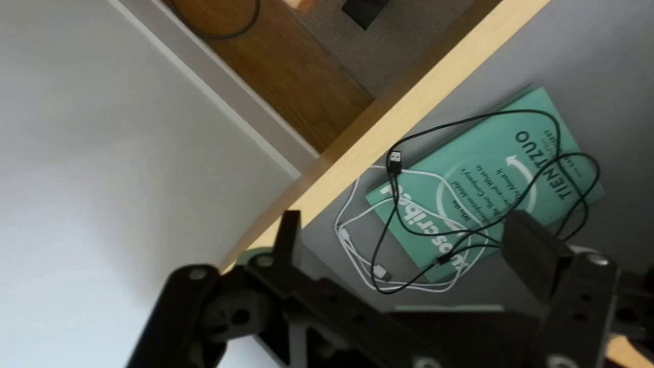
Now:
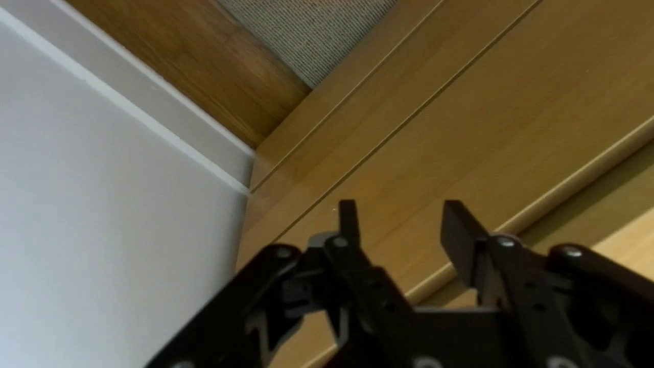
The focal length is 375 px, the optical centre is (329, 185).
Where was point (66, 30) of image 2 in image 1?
[245, 104]
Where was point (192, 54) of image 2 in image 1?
[331, 121]
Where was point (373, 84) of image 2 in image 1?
hidden
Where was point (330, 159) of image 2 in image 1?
hidden
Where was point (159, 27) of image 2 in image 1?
[309, 101]
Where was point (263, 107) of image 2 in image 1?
hidden
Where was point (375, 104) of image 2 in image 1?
hidden
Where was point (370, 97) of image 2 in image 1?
hidden
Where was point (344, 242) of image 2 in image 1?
on the gripper
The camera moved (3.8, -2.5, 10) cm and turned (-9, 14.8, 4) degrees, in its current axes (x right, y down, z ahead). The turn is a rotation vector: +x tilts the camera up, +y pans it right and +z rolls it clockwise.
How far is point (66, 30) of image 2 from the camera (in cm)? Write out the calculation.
In image 1: (245, 104)
Lens distortion: small
Without the rotation = (245, 104) rotated by (9, -14.8, -4) degrees = (118, 38)
Shift in x = 118 − 66 = 52 px
Pixels from centre = 118 − 329 = -211 px
Depth = (focal length × move right − pixels from centre × move ahead) / shift = (375 × 3.8 − (-211) × 10) / 52 = (1425 − (-2110)) / 52 = 3535 / 52 = 68.0 cm
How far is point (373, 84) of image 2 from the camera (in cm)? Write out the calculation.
In image 1: hidden, so can't triangulate
Depth ≈ 61.3 cm
